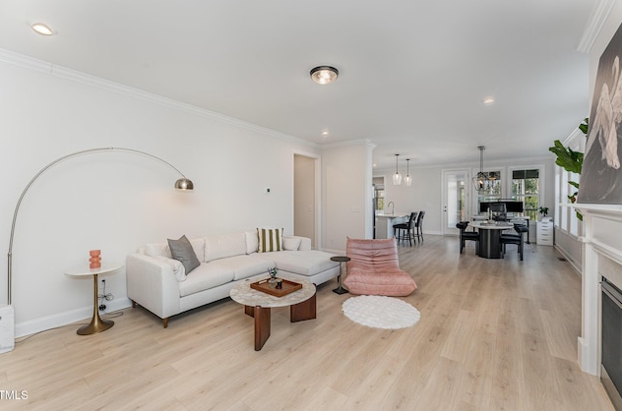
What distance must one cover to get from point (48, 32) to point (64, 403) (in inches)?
113

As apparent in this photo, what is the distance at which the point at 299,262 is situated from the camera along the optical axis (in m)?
3.90

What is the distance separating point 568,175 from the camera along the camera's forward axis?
19.5 feet

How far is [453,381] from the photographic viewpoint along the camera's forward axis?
1.99 m

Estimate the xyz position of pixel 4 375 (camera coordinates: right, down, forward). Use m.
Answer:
(-2.37, 1.31, 2.07)

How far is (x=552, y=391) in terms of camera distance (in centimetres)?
187

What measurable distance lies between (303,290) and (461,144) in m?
5.53

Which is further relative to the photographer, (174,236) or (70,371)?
(174,236)

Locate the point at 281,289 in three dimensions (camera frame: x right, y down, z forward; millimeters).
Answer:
(-299, 863, 2750)

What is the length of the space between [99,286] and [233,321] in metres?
1.65

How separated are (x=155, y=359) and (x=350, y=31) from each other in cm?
320

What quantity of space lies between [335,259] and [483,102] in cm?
305

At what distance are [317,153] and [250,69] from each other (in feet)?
12.1

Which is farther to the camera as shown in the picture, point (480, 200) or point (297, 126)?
point (480, 200)

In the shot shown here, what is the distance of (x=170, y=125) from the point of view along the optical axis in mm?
3788

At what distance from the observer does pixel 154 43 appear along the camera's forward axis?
241 cm

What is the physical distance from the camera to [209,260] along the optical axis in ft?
12.6

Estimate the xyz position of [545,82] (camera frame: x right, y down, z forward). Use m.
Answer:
(2.73, -1.44, 3.12)

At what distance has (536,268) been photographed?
5.14 meters

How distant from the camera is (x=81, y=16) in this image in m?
2.06

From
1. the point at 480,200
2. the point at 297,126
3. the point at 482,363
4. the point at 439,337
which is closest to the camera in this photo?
the point at 482,363

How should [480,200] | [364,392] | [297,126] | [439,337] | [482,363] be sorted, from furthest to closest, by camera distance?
[480,200] → [297,126] → [439,337] → [482,363] → [364,392]

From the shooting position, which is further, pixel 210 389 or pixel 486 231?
pixel 486 231
